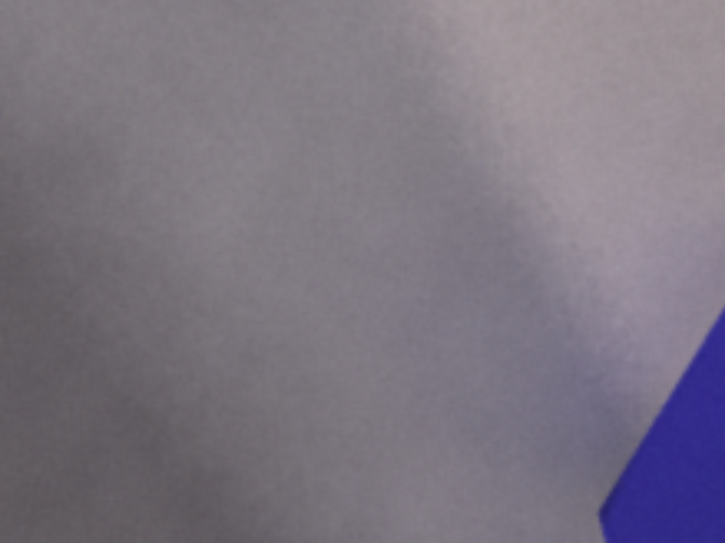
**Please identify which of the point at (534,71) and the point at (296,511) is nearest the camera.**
point at (534,71)

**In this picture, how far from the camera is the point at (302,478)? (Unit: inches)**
5.8

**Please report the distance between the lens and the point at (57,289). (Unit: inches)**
5.5

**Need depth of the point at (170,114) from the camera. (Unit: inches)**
5.2

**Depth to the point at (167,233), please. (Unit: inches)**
5.4

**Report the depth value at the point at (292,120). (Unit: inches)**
5.1

